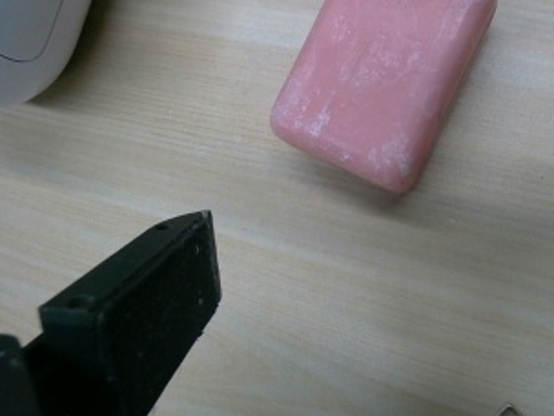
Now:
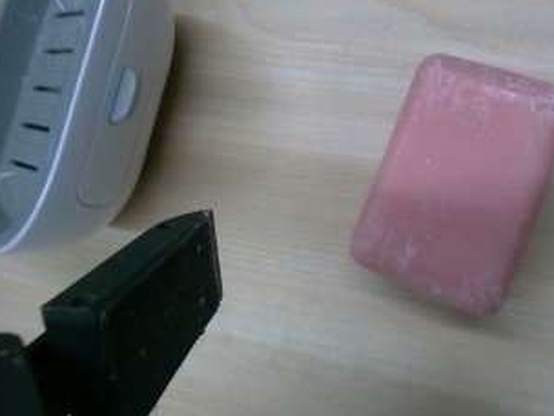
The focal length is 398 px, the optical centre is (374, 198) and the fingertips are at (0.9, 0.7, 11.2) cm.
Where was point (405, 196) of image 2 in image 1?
[324, 65]
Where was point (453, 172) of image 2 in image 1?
[372, 43]
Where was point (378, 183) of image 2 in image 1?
[301, 54]
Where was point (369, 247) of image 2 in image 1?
[285, 113]
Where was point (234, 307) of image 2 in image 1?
[164, 191]
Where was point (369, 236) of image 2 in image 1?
[286, 103]
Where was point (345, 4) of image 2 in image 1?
out of view
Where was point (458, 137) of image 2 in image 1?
[380, 11]
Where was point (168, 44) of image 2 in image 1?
out of view
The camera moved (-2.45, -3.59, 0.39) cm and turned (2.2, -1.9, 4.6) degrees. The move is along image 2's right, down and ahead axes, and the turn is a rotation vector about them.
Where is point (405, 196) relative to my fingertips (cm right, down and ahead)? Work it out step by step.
Same point in image 1: (324, 65)
Lens distortion: small
Without the rotation = (324, 65) rotated by (-2.2, 1.9, -4.6) degrees = (328, 86)
Shift in y = 86 - 196 = -110 px
Pixels from centre = 86 - 198 = -112 px
Depth = (focal length * move down - pixels from centre * move ahead) / shift = (398 * (-3.59) - (-112) * 0.39) / (-110) = (-1428.82 - (-43.68)) / (-110) = -1385.14 / (-110) = 12.6 cm
Right of the camera = (x - centre x) * depth / focal length = (405 - 374) * 12.6 / 398 = 1.0 cm
Down from the camera = (y - centre y) * depth / focal length = (196 - 198) * 12.6 / 398 = -0.1 cm
From the fingertips = (right, down, depth) - fingertips = (1.0, -0.1, 12.6) - (0.9, 0.7, 11.2) = (0.1, -0.8, 1.4) cm
If I closed now, would that point be between the fingertips? no
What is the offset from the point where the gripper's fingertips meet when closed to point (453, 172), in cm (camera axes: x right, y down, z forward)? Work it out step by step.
Same point in image 1: (372, 43)
Lens distortion: small
Without the rotation = (372, 43) rotated by (-2.2, 1.9, -4.6) degrees = (373, 60)
Shift in y = 60 - 172 = -112 px
Pixels from centre = 60 - 198 = -138 px
Depth = (focal length * move down - pixels from centre * move ahead) / shift = (398 * (-3.59) - (-138) * 0.39) / (-112) = (-1428.82 - (-53.82)) / (-112) = -1375 / (-112) = 12.3 cm
Right of the camera = (x - centre x) * depth / focal length = (453 - 374) * 12.3 / 398 = 2.4 cm
Down from the camera = (y - centre y) * depth / focal length = (172 - 198) * 12.3 / 398 = -0.8 cm
From the fingertips = (right, down, depth) - fingertips = (2.4, -0.8, 12.3) - (0.9, 0.7, 11.2) = (1.5, -1.5, 1.1) cm
If I closed now, would that point be between the fingertips? maybe
